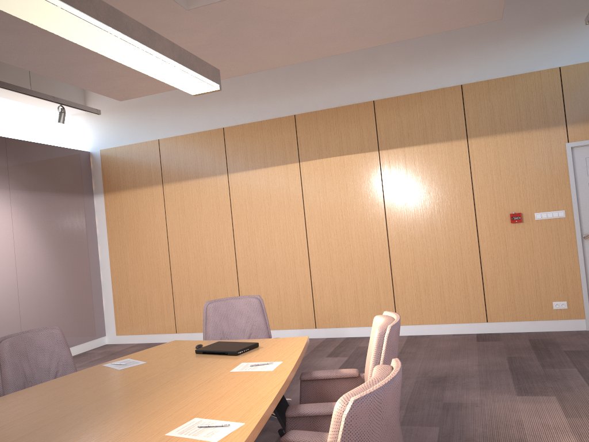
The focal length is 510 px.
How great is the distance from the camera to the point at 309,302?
690 centimetres

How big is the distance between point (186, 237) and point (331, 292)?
91.0 inches

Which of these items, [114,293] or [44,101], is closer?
[44,101]

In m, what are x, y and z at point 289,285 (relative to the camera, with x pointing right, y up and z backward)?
(-0.07, -0.89, -6.99)

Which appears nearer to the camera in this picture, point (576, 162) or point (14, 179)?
point (576, 162)

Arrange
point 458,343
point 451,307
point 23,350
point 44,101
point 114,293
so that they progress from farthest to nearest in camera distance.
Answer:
point 114,293
point 44,101
point 451,307
point 458,343
point 23,350

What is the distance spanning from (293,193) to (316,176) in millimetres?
382

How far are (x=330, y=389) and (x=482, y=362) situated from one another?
2.66m

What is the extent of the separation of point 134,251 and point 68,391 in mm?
5467

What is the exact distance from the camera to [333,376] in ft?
9.31

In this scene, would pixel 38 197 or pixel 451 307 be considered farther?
pixel 38 197

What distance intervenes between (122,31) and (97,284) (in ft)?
20.5

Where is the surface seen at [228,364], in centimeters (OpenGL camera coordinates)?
(-36, -77, -276)

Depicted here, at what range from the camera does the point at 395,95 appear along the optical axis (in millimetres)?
6512

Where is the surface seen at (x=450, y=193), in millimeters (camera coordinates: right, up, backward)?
(1927, 337, -6293)

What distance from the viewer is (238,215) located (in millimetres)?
7233

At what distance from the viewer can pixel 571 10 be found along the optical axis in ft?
19.2

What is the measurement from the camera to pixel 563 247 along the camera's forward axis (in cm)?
589

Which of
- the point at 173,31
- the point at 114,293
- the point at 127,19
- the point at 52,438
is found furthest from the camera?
the point at 114,293

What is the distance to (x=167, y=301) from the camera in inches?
300

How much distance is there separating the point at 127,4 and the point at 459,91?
4194mm

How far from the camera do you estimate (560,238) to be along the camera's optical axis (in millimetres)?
5899

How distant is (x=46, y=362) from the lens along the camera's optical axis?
334 centimetres
